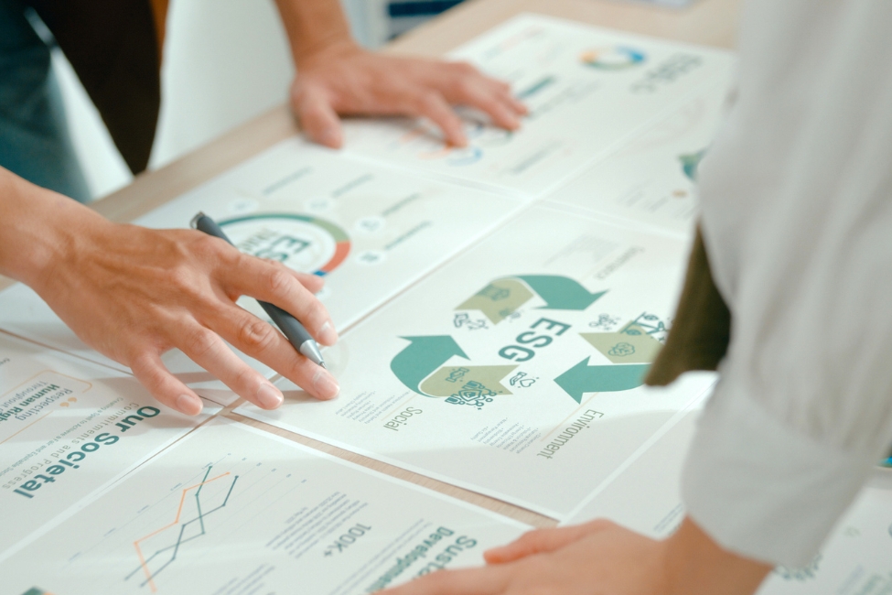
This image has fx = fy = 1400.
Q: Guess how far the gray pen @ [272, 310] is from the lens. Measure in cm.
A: 89.9 cm.
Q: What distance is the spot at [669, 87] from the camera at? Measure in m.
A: 1.248 m.
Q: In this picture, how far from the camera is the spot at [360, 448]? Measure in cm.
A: 81.6 cm.
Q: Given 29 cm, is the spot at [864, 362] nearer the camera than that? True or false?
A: False.
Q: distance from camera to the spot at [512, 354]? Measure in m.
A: 0.885 m.
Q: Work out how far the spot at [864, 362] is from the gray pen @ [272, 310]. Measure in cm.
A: 41.9 cm.
